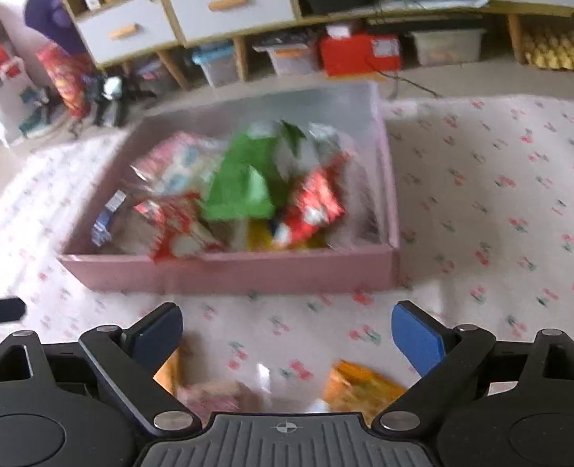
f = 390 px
Q: the depth at the cloth at <546, 230>? Answer in centimeters.
A: About 23.1 centimeters from the camera.
Q: please estimate depth for the surface at <453, 405>
Answer in centimeters.
A: Approximately 6.4 centimeters.
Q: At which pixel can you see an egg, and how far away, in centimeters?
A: I can't spot any egg.
Q: Where in the image can you see an orange pack?
A: <359, 386>
Q: Given the pale pink pack at <220, 394> and the surface at <60, 372>, return the one closer to the camera.
A: The closer one is the surface at <60, 372>.
Q: Tell me the distance between the camera and the surface at <544, 61>. Answer in centimeters.
A: 85.5 centimeters from the camera.
